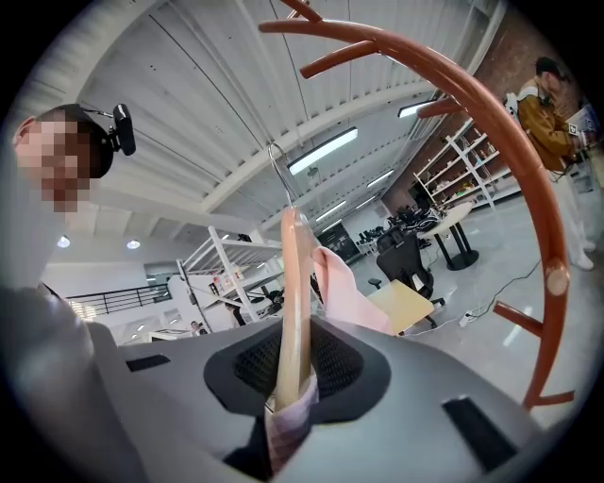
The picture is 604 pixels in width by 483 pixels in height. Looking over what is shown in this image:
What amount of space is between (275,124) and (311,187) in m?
2.08

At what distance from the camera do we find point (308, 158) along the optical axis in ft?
6.00

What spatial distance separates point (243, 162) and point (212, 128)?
2.182 feet

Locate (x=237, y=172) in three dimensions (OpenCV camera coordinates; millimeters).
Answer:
(-881, -1023, 1763)

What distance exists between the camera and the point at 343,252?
5.26m

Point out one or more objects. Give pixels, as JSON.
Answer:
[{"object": "hanger", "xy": [292, 301]}, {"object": "person", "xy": [546, 103]}]

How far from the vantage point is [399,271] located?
4.184 ft

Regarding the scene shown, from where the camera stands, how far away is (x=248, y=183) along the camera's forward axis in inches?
85.14

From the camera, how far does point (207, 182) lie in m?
1.68

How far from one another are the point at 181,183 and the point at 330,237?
473.2cm

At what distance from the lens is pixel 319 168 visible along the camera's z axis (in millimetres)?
2840

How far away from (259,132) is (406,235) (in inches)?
79.17

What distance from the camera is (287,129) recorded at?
1598 mm

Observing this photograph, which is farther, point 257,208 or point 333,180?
point 333,180

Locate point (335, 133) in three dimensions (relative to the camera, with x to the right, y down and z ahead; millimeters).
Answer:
(586, -1925, 2051)

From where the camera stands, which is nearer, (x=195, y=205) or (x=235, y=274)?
(x=235, y=274)

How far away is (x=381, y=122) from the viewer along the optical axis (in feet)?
7.14

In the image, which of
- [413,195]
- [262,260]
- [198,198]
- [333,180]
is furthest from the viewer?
[413,195]
